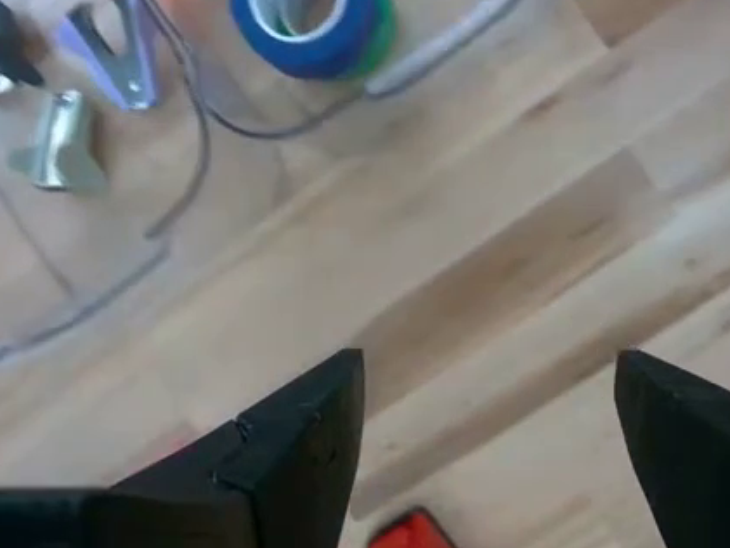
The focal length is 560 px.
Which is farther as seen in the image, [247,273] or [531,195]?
[247,273]

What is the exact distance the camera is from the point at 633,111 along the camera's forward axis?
270 millimetres

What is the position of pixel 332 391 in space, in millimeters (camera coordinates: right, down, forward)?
(-5, 17, 84)

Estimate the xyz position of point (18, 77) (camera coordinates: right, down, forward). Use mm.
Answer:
(-183, -105, 325)

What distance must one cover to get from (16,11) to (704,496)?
15.84 inches

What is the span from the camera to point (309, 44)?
252 mm

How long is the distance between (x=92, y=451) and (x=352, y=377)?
12.02 inches

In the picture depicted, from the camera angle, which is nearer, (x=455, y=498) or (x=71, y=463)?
(x=455, y=498)

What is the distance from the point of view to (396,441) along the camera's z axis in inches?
11.88

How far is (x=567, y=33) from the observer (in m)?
0.276

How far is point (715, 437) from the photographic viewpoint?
2.63 inches

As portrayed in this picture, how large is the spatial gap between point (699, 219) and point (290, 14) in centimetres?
22.5

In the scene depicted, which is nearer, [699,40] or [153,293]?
[699,40]

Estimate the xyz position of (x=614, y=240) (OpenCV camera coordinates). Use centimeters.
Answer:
(12.8, -1.7, 27.3)

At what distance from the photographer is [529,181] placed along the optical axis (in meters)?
0.283

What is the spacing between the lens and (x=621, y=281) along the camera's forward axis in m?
0.273

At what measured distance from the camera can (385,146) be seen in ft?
0.980

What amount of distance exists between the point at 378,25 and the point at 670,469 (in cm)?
24.2

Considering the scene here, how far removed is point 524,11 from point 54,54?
0.260m

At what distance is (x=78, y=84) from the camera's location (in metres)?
0.336

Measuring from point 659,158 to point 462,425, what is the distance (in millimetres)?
172
